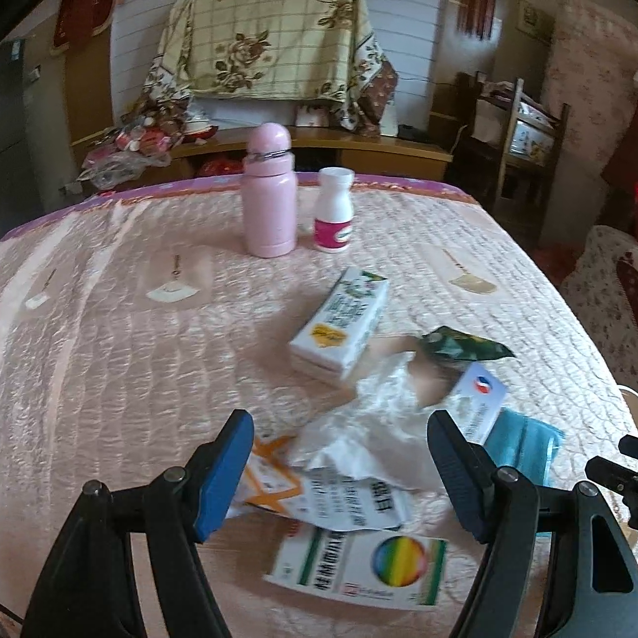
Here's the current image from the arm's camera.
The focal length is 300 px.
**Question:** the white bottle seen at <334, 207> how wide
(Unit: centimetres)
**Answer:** 4.9 centimetres

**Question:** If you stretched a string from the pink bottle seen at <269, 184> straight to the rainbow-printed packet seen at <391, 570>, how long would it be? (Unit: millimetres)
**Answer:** 362 millimetres

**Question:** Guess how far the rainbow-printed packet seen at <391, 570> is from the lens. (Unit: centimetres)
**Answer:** 13.3 centimetres

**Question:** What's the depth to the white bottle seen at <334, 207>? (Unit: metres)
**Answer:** 0.344 metres

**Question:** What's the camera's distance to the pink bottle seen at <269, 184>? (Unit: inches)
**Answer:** 11.7 inches

